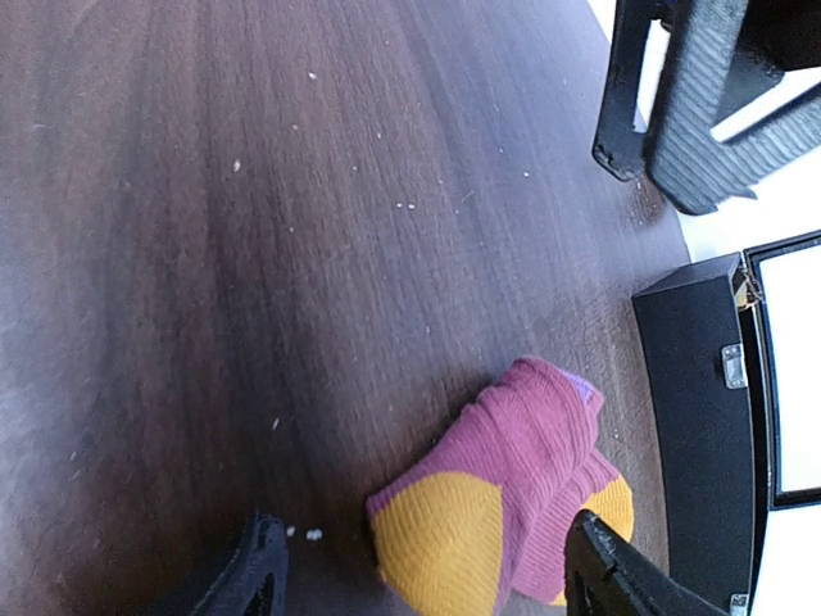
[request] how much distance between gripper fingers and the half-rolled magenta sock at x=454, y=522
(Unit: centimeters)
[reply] 0.8 centimeters
